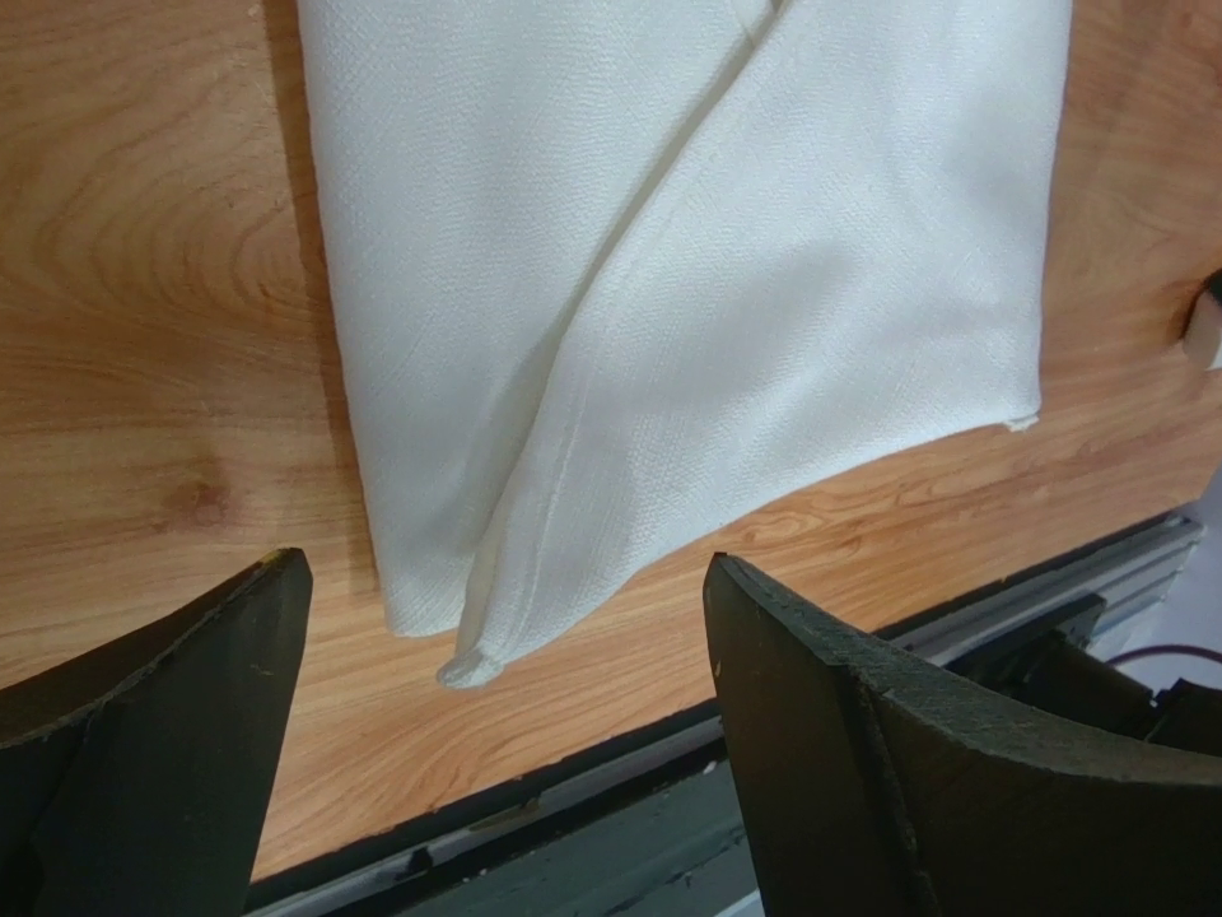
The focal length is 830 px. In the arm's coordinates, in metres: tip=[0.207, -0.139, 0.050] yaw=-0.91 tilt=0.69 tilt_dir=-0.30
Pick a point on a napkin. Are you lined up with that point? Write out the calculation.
Napkin: pixel (679, 288)
Where the gripper would land, going straight down: (408, 485)
Gap right in the picture: about 0.072 m
Gap up in the picture: about 0.032 m
Picture right, in the arm's axes = (cos(yaw), sin(yaw)) = (cos(-0.91), sin(-0.91)) = (0.614, -0.790)
Picture up, in the arm's axes = (-sin(yaw), cos(yaw)) = (0.790, 0.614)
Move = gap right * picture right + gap up * picture up = 0.072 * (0.614, -0.790) + 0.032 * (0.790, 0.614) = (0.069, -0.037) m
New position = tip + move = (0.207, -0.139) + (0.069, -0.037) = (0.276, -0.176) m
Length of the move = sqrt(0.069^2 + (-0.037)^2) = 0.078 m
Lined up (within 0.02 m)? 0.078 >= 0.02, so no
